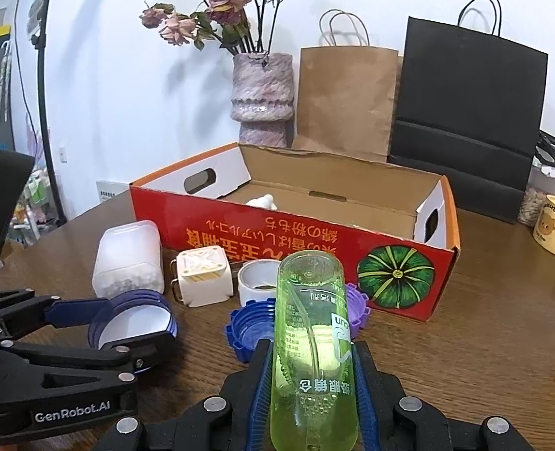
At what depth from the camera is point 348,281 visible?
225mm

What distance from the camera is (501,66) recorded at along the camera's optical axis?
32.7cm

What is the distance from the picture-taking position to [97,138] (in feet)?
3.412

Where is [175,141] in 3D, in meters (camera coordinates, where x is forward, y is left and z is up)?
(0.850, 0.312, 0.264)

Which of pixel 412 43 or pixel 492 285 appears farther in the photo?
pixel 412 43

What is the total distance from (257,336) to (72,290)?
0.212 meters

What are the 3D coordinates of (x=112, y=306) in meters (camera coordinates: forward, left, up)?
(0.207, 0.134, -0.059)

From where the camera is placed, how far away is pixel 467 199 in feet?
1.421

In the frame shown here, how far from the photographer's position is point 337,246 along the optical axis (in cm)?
21.6

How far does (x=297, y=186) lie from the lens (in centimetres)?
46.3

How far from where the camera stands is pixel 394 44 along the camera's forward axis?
1.595ft

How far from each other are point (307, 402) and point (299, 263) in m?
0.061

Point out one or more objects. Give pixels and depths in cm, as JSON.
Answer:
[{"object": "green spray bottle", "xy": [315, 353], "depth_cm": 9.4}]

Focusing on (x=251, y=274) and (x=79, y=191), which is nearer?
(x=251, y=274)

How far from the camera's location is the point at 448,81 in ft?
1.266

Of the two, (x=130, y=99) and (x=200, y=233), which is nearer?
(x=200, y=233)

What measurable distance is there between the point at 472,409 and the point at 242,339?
0.533ft

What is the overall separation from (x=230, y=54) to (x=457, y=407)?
0.800m
